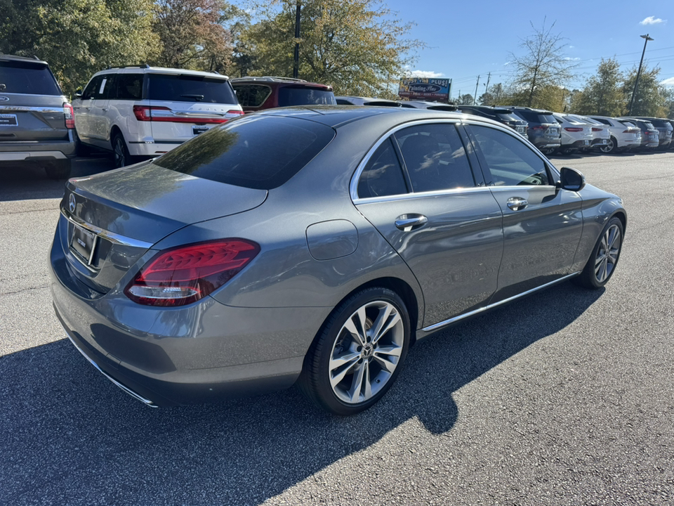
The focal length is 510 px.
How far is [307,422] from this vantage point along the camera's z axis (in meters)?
2.76

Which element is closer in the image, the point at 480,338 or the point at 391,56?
the point at 480,338

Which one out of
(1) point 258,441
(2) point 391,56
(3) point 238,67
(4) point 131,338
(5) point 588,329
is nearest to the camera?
(4) point 131,338

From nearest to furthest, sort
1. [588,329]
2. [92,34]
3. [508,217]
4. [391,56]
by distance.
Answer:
[508,217], [588,329], [92,34], [391,56]

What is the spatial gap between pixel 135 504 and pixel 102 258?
1.08m

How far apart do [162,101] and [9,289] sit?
15.4 ft

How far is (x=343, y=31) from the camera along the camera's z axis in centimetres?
2116

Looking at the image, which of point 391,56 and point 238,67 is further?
point 238,67

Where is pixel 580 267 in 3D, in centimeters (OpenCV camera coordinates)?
(217, 13, 457)

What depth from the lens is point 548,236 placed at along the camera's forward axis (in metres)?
3.90

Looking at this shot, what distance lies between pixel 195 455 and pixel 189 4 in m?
32.7

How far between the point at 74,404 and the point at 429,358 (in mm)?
2190

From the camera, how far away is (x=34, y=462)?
7.62 ft

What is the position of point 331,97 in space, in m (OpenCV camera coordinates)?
(-0.11, -3.29, 10.85)

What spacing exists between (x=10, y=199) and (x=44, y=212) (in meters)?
1.07

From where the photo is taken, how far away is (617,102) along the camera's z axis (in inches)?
1829

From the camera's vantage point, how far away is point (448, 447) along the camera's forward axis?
263 centimetres

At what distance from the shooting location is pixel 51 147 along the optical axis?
24.9 ft

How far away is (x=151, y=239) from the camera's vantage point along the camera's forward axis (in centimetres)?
218

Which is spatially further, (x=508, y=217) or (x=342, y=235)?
(x=508, y=217)

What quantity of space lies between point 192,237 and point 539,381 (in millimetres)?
2405

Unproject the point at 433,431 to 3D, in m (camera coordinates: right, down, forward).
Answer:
(0.52, 0.95, 2.75)

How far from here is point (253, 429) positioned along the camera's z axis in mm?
2660
